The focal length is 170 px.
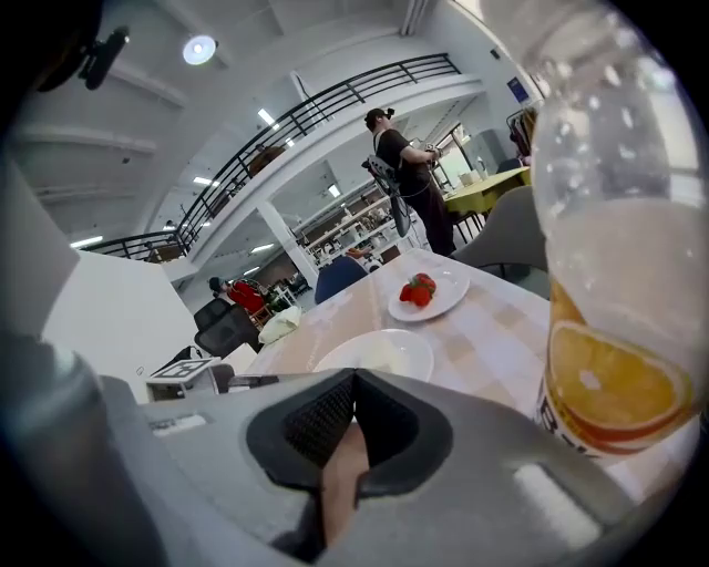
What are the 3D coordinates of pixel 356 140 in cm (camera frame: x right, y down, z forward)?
(0.7, -254.7, 241.1)

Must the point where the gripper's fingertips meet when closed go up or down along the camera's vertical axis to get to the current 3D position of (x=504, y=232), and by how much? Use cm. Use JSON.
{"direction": "up", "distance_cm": 23.6}

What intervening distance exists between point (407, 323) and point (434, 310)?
48 millimetres

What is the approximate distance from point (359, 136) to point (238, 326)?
3304 millimetres

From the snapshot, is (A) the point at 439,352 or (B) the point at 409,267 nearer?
(A) the point at 439,352

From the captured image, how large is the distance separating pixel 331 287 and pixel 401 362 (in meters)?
0.875

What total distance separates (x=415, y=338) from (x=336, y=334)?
198 millimetres

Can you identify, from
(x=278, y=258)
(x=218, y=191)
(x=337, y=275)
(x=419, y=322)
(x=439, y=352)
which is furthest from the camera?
(x=278, y=258)

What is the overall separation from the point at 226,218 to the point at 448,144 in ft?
19.860

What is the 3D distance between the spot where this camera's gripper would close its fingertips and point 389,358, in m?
0.121

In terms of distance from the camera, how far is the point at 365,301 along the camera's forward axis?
41.9 cm

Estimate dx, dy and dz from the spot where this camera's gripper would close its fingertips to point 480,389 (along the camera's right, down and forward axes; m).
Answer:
(0.115, 0.038, 0.005)

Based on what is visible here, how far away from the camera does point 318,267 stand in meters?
3.265

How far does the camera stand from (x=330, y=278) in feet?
3.535

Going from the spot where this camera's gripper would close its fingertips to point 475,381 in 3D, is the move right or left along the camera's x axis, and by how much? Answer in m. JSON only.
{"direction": "right", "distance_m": 0.116}

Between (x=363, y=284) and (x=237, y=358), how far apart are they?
1.261 meters

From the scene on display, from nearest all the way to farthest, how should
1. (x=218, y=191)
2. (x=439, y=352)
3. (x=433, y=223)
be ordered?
1. (x=439, y=352)
2. (x=433, y=223)
3. (x=218, y=191)

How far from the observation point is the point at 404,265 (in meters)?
0.477

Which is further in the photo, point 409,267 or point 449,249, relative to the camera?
point 449,249

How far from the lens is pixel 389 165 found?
4.073ft

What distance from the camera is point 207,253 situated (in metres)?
2.916

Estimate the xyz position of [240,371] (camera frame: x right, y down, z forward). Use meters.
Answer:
(-0.873, 0.660, 1.047)

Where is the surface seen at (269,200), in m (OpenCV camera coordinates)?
(-1.606, -1.569, 2.747)

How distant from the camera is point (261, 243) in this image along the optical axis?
467.2 centimetres

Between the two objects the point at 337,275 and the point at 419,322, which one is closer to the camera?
the point at 419,322

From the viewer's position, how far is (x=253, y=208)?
2667 mm

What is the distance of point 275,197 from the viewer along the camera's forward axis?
306.0 cm
